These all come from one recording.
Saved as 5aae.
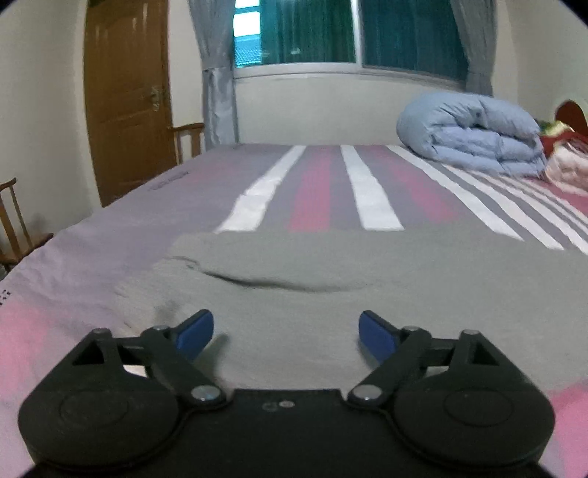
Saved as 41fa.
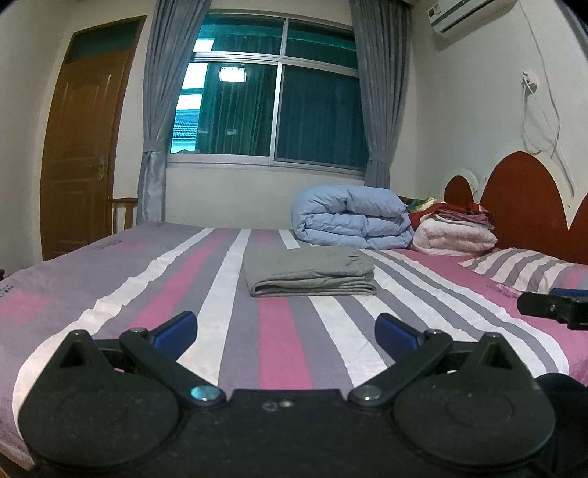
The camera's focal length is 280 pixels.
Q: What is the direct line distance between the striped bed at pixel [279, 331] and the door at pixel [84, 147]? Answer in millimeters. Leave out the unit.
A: 2200
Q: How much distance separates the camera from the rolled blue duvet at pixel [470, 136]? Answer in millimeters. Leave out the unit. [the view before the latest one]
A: 678
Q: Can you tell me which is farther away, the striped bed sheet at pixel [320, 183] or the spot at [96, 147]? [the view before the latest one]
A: spot at [96, 147]
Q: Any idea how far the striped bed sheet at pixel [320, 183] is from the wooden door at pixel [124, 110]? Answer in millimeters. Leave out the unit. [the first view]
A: 1778
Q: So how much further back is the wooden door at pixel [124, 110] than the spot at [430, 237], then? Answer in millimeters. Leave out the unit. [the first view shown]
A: 1205
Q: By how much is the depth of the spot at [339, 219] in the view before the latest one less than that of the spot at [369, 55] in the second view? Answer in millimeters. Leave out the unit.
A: 1368
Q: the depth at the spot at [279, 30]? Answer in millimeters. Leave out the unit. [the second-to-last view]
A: 1302
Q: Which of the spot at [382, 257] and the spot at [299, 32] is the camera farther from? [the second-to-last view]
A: spot at [299, 32]
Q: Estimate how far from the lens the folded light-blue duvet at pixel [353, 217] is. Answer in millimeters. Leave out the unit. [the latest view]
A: 1149
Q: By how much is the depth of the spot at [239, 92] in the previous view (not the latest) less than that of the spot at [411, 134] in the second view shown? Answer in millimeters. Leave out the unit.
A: 515
